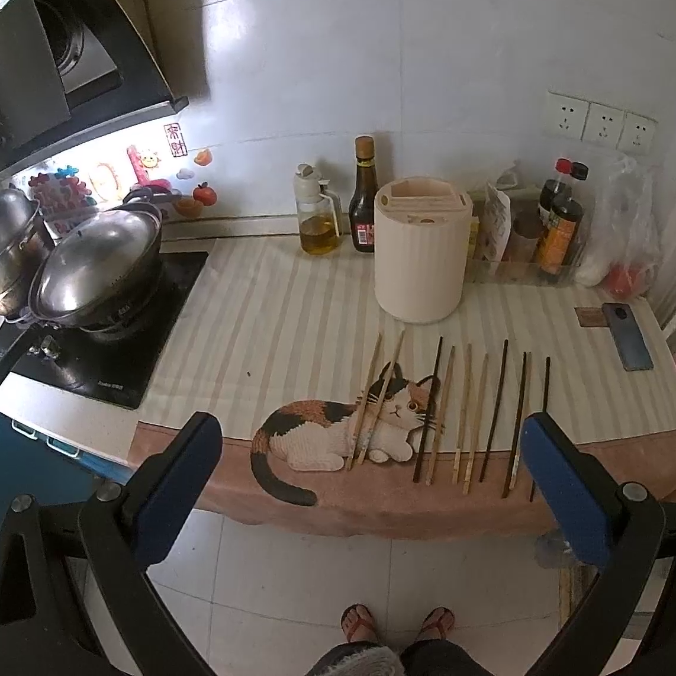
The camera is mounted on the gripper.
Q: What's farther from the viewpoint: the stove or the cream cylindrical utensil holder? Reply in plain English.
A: Between the stove and the cream cylindrical utensil holder, the one lying at greater depth is the stove.
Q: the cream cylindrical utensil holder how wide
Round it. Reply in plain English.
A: In reality, the cream cylindrical utensil holder is 14 centimetres wide.
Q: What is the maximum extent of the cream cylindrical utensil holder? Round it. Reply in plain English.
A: Tip to tip, the cream cylindrical utensil holder measures about 25 centimetres.
